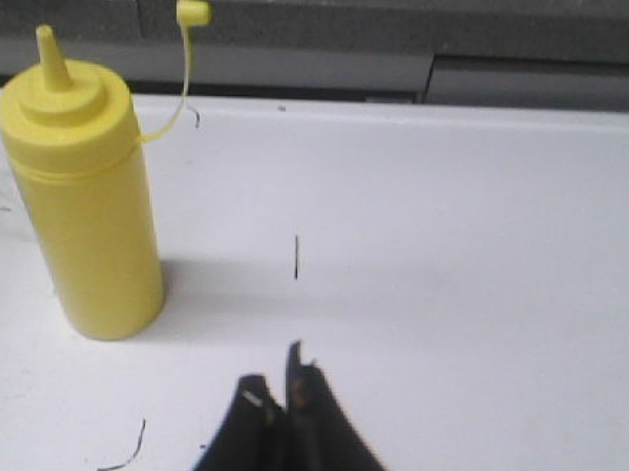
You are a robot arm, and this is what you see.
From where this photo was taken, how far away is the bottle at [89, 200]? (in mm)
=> 326 mm, roughly.
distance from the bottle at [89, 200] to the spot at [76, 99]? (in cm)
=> About 4.8 cm.
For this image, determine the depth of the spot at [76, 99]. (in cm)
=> Maybe 30.4 cm.
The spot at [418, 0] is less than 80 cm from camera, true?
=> Yes
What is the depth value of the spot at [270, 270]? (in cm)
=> The camera is 47.0 cm from the spot at [270, 270].
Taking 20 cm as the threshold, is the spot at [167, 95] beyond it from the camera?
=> Yes
